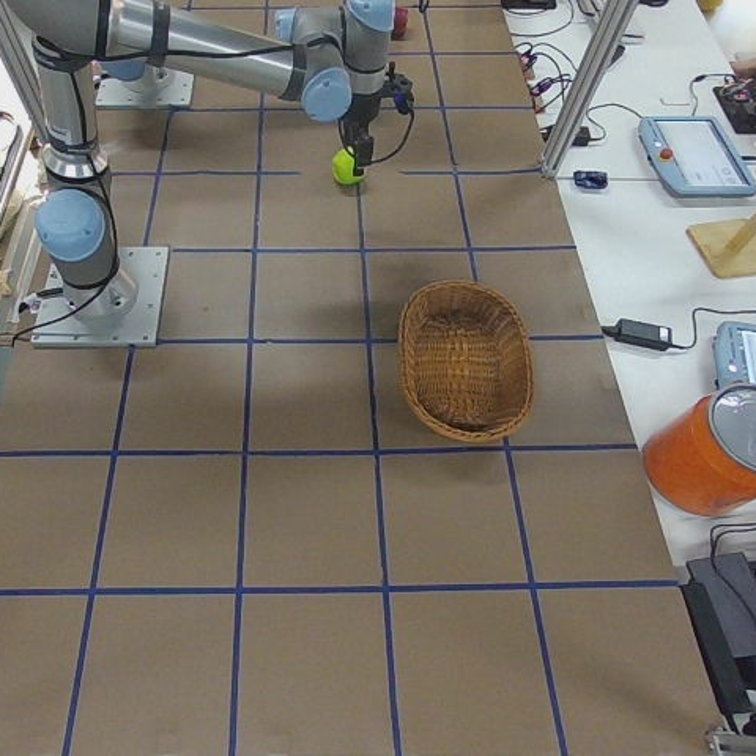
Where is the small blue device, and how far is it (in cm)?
(588, 180), 149.1 cm
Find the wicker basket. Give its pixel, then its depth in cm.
(466, 355), 114.1 cm
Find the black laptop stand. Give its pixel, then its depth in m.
(752, 632), 0.899 m
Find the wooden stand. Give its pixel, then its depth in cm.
(736, 248), 136.3 cm
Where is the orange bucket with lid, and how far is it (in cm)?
(725, 449), 92.0 cm
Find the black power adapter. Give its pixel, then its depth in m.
(624, 331), 1.257 m
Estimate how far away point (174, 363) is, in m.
1.159
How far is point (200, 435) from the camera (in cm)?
108.3
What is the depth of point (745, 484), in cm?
92.8
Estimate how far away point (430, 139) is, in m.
1.488
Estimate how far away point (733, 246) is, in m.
1.364
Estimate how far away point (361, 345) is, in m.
1.176
